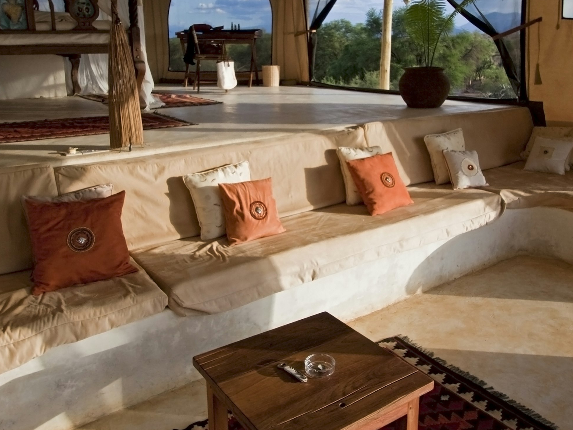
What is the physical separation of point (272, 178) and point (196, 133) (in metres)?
0.79

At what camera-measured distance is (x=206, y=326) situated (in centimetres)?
255

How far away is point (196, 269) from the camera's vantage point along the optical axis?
2.53 m

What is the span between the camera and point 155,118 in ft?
14.8

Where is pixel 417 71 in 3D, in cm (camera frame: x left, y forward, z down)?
(-121, 490, -132)

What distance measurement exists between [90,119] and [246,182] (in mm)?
2046

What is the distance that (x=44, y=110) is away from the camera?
5.07 metres

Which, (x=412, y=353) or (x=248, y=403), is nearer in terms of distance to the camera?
(x=248, y=403)

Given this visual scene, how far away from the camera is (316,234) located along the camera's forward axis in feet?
9.74

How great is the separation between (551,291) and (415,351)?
1198 millimetres

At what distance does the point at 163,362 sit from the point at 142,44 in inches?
139

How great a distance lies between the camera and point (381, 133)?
3.92 metres

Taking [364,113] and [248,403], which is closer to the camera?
[248,403]

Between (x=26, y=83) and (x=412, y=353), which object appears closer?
(x=412, y=353)

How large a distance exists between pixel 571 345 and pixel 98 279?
232 cm

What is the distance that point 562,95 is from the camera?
4.73 m

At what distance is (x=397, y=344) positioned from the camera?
281 cm

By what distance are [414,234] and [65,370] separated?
1957mm

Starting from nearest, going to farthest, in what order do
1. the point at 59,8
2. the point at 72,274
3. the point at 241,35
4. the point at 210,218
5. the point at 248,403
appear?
the point at 248,403 < the point at 72,274 < the point at 210,218 < the point at 59,8 < the point at 241,35

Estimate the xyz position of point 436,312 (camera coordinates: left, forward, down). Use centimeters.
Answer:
(-86, 314, 55)

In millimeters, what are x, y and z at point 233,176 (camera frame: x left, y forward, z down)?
(299, 3070, -225)

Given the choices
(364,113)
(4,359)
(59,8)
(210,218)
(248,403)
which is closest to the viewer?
(248,403)

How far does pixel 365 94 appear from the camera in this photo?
21.9ft
